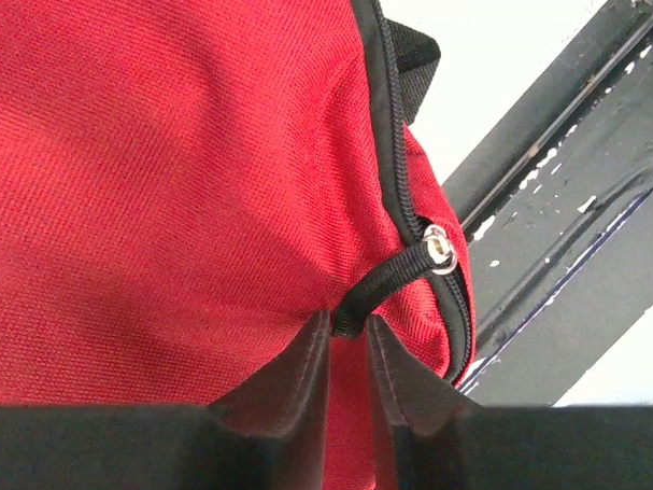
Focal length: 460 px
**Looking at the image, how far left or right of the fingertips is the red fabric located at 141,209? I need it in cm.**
Left by 5.6 centimetres.

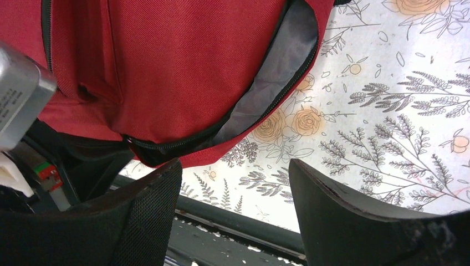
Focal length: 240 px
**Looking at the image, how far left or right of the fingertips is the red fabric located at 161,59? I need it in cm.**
Left by 6.0 centimetres.

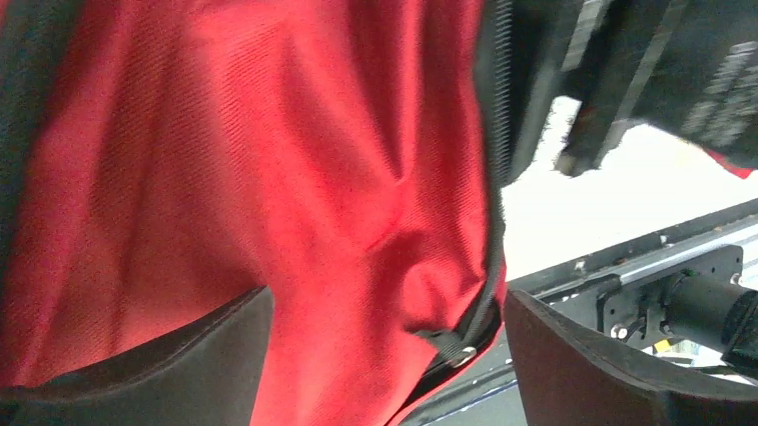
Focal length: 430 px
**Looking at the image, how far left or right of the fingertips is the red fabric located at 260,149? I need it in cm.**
Left by 4.3 centimetres.

